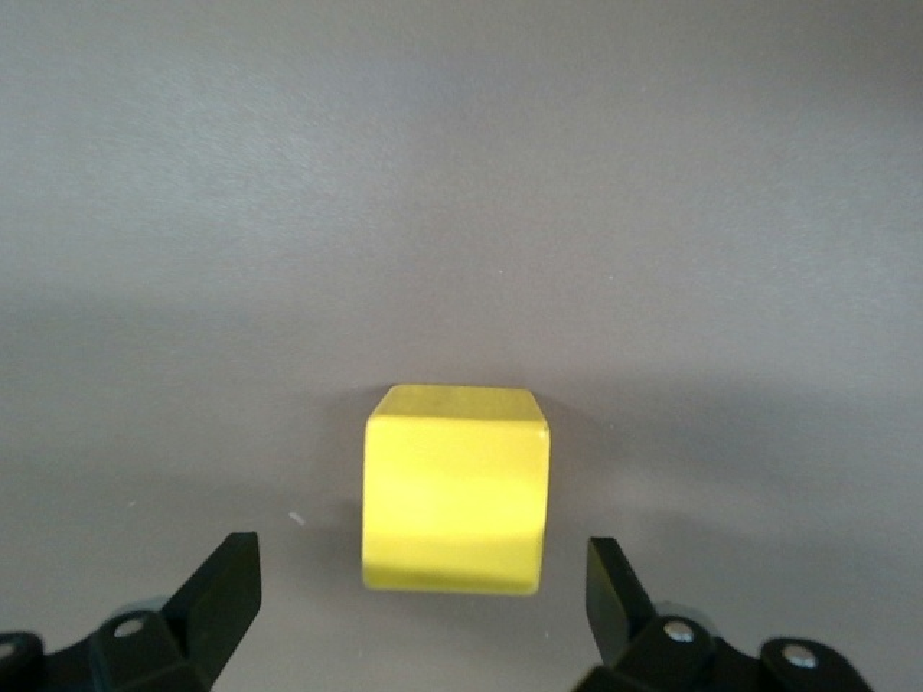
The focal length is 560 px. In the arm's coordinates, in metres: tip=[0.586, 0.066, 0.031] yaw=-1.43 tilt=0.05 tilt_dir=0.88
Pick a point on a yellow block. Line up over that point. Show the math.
Yellow block: at (456, 454)
Spot straight below the gripper: (428, 551)
Offset right in the image ≈ 0.010 m
Offset up in the image ≈ 0.032 m
Image right, in the arm's axes = (cos(yaw), sin(yaw)) = (cos(-1.43), sin(-1.43)) = (0.140, -0.990)
Image up, in the arm's axes = (-sin(yaw), cos(yaw)) = (0.990, 0.140)
Move = offset right × image right + offset up × image up = 0.010 × (0.140, -0.990) + 0.032 × (0.990, 0.140) = (0.033, -0.005) m
Target = tip + move = (0.586, 0.066) + (0.033, -0.005) = (0.619, 0.061) m
Length of the move = √(0.033² + (-0.005)²) = 0.033 m
Lined up already (within 0.02 m)? 0.033 ≥ 0.02, so no
